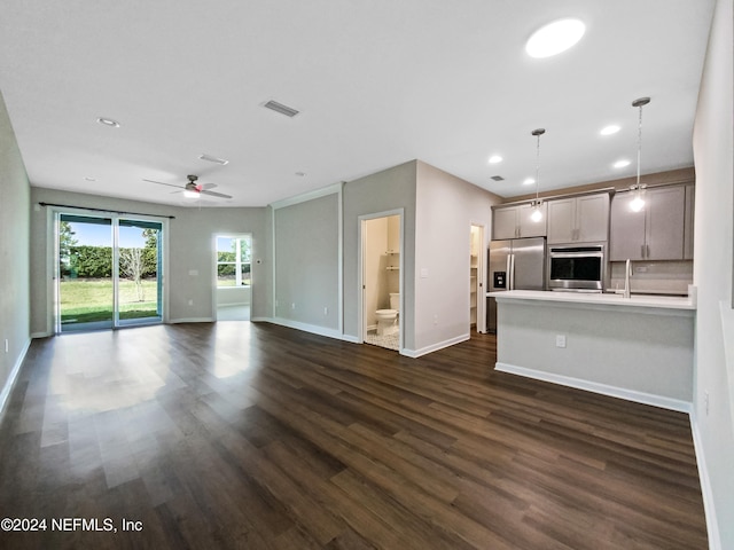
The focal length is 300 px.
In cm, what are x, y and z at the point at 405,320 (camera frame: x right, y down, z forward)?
(56, 66, 438)

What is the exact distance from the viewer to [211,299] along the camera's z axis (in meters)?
7.47

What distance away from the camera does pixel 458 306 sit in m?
5.17

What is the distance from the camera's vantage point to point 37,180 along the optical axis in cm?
516

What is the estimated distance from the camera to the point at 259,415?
258 cm

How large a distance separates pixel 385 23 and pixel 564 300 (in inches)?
118

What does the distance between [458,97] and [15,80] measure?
358 cm

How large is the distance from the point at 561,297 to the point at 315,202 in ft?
14.6

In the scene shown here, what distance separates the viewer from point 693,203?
4.36 metres

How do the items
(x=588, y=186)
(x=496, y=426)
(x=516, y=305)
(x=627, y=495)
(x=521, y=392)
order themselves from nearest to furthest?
(x=627, y=495) → (x=496, y=426) → (x=521, y=392) → (x=516, y=305) → (x=588, y=186)

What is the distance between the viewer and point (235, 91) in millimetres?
2555

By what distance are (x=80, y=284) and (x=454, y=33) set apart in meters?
7.82

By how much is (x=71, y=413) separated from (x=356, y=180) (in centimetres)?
445

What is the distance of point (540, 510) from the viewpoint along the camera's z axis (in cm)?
158

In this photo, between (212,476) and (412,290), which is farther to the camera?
(412,290)

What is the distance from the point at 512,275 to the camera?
5.66m

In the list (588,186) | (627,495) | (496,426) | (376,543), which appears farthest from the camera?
(588,186)

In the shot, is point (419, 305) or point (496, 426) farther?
point (419, 305)

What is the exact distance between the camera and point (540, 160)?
4246 mm

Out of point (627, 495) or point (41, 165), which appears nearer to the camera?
point (627, 495)

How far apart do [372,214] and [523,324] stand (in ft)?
8.76

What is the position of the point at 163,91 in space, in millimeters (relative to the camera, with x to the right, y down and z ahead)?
(-1711, -1547, 2537)

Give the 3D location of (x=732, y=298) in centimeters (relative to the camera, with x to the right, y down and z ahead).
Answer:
(130, 8, 108)
